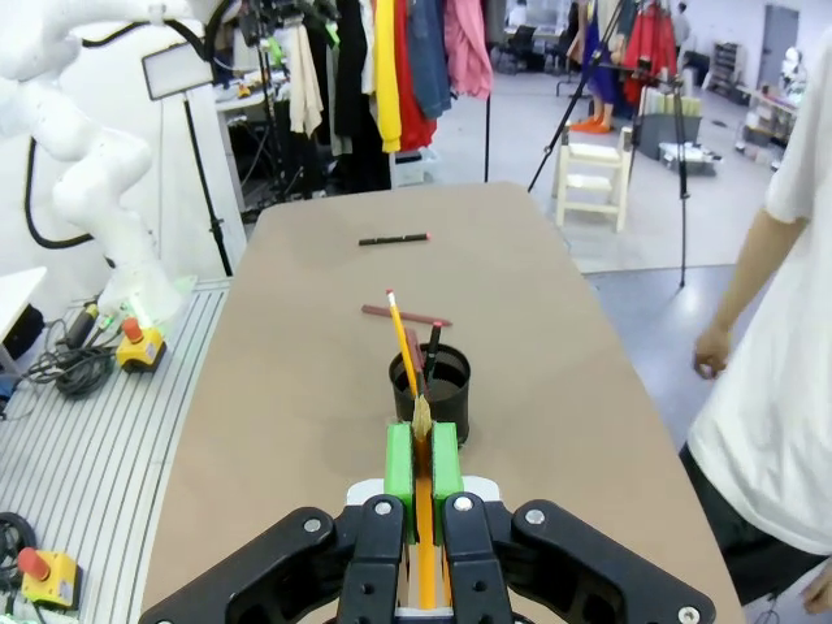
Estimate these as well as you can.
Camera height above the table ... 44.1 centimetres
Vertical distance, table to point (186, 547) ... 0.0 centimetres
